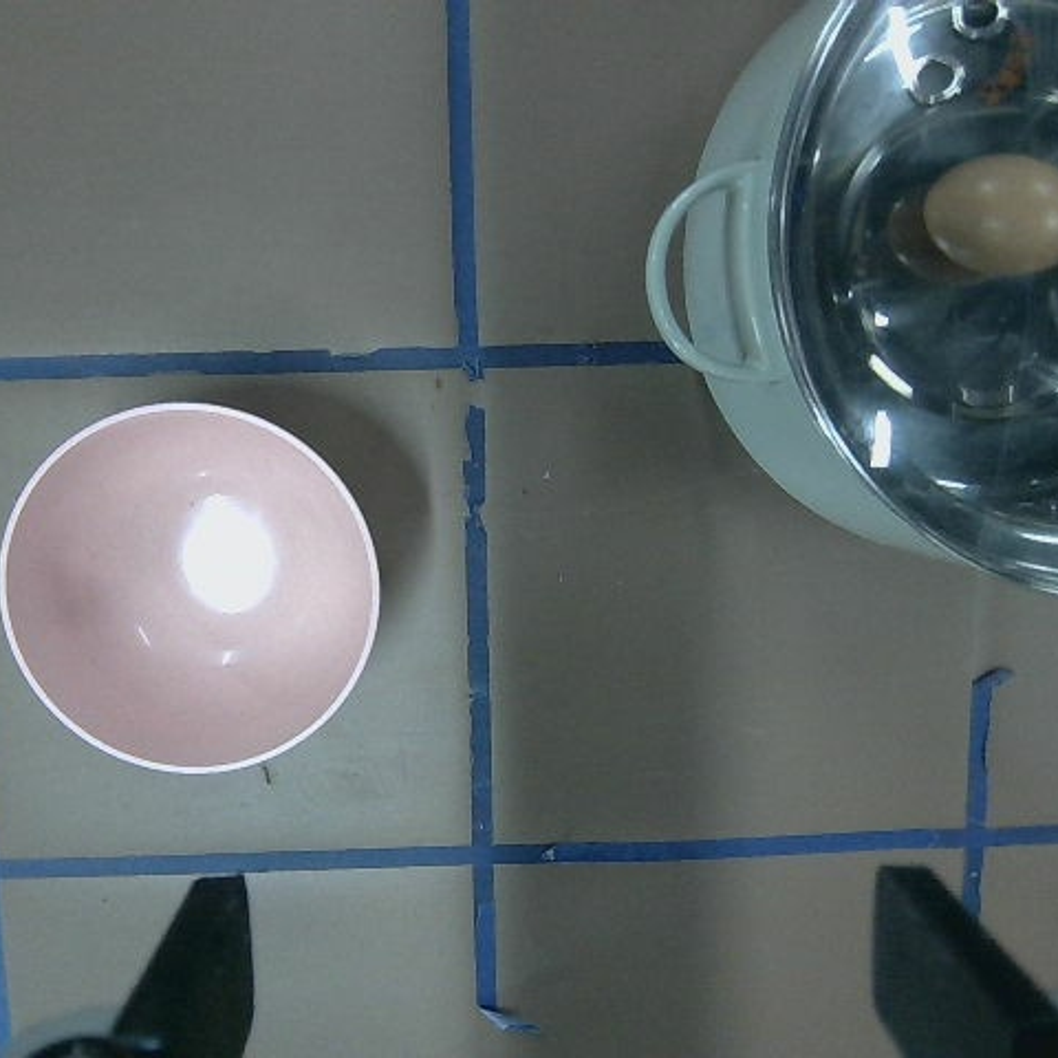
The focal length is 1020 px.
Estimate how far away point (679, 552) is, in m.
0.474
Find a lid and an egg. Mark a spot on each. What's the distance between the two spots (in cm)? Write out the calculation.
Lid: pixel (970, 241), depth ≈ 30.0 cm
Egg: pixel (1006, 214), depth ≈ 29.3 cm
Gap across the image ≈ 0.8 cm
Depth gap = 30.0 - 29.3 = 0.7 cm
Distance = sqrt(gap across the image^2 + depth gap^2) = sqrt(0.8^2 + 0.7^2) = 1.1 cm
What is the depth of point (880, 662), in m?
0.483
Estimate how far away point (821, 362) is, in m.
0.320
